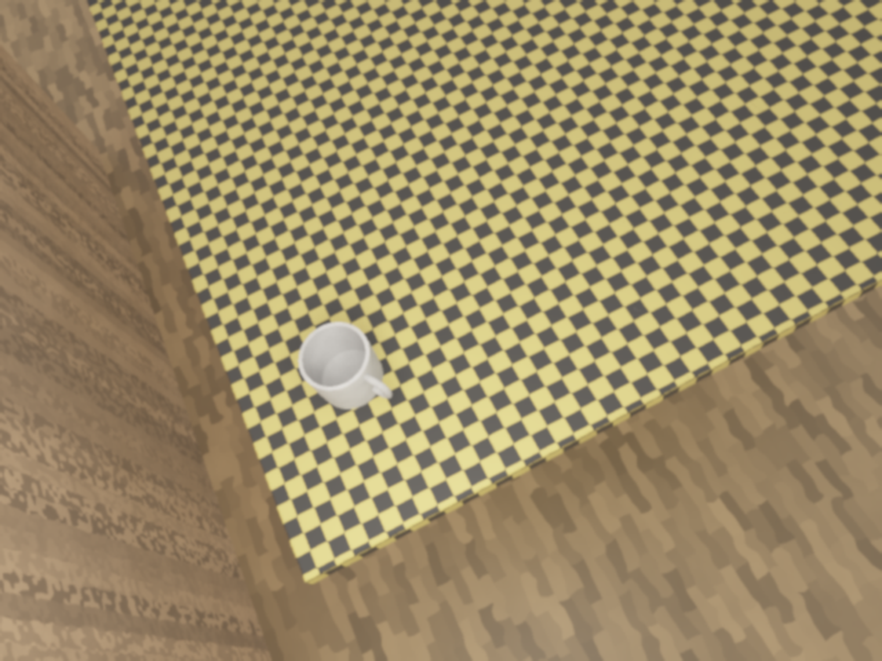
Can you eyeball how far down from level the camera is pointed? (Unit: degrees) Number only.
64
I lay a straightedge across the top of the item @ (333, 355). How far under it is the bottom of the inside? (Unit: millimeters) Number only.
79
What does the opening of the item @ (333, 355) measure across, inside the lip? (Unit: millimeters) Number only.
86
